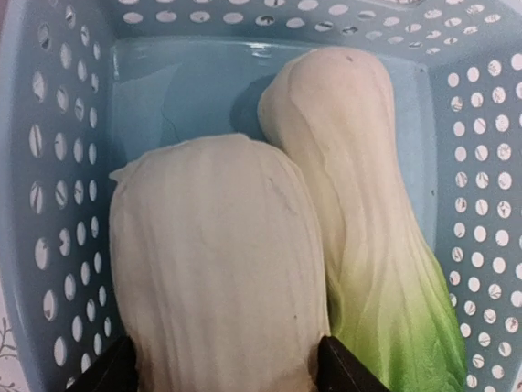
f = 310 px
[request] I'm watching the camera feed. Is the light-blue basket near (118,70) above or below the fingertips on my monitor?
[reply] In the image, the light-blue basket near (118,70) is above the fingertips.
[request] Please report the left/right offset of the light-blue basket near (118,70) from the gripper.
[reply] Looks like 53 millimeters left.
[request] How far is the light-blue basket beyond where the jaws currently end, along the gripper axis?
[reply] 86 millimeters from the fingertips.
